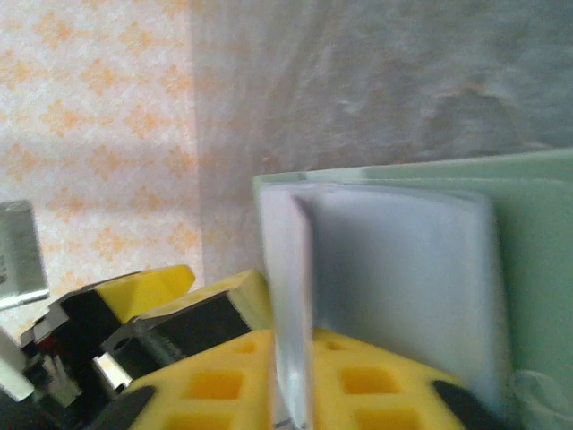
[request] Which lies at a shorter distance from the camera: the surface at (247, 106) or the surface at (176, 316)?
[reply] The surface at (176, 316) is closest.
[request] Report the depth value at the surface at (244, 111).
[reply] I'd say 24.1 centimeters.
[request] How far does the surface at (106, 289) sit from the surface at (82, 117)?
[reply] I get 47.3 centimeters.
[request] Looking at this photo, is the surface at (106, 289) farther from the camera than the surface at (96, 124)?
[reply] no
